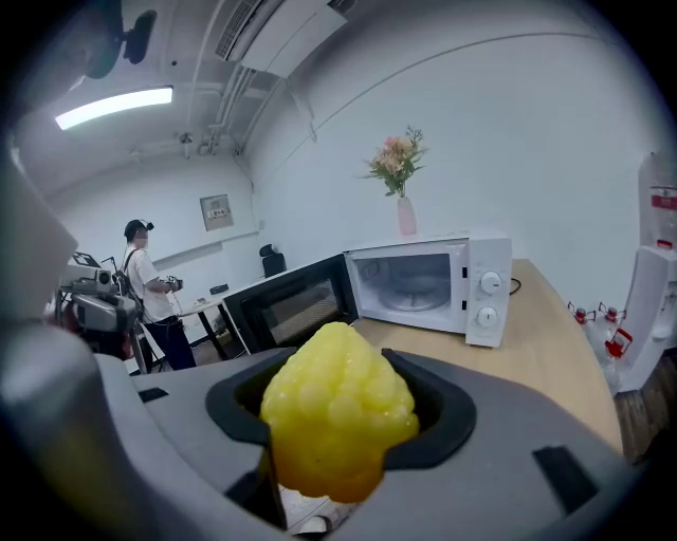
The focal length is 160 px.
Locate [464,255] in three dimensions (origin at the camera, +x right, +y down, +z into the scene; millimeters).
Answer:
(261, -30, 280)

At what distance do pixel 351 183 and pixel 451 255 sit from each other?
3.810 ft

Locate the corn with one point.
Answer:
(335, 411)

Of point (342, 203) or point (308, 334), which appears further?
point (342, 203)

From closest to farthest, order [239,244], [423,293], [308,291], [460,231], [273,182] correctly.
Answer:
[460,231]
[308,291]
[423,293]
[273,182]
[239,244]

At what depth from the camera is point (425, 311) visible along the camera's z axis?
1.381 ft

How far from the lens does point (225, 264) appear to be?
2.22 m

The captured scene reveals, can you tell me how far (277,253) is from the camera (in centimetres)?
247.5

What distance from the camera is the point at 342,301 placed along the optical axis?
1.667 ft

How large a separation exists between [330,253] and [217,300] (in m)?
1.31

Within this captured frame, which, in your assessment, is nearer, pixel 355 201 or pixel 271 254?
pixel 355 201

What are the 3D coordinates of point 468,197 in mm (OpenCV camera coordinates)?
(744, -419, 724)

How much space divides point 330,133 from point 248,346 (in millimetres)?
1654

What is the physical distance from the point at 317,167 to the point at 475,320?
1663 mm

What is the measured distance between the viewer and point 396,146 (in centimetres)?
36.2

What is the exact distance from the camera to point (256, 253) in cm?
258.7

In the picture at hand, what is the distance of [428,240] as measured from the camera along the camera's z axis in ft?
1.06

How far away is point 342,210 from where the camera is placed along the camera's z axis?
138.7cm
